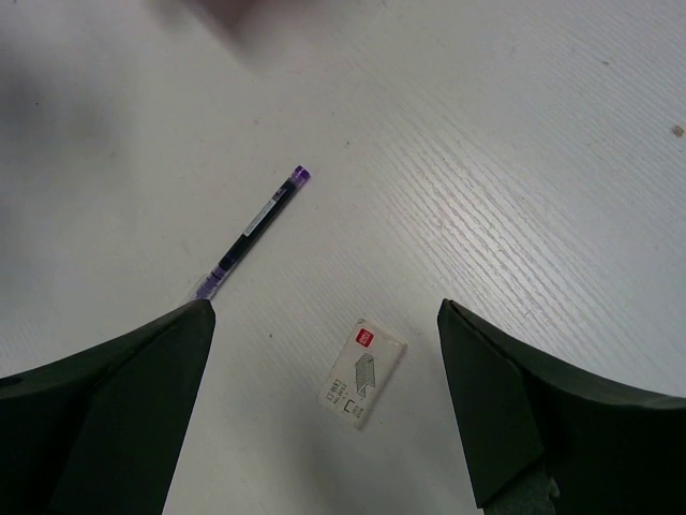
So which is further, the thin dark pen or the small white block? thin dark pen
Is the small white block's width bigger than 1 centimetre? Yes
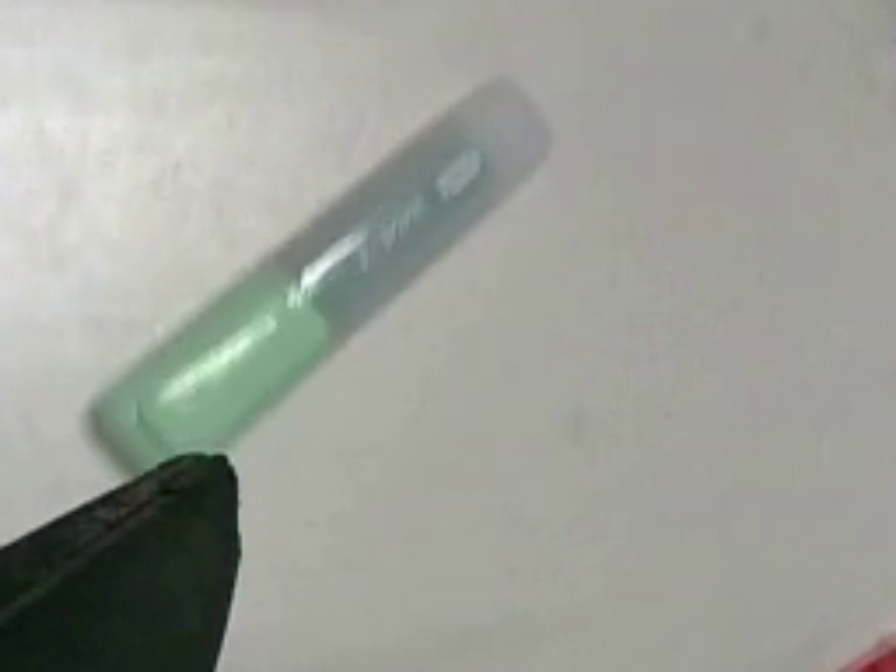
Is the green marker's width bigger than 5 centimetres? No
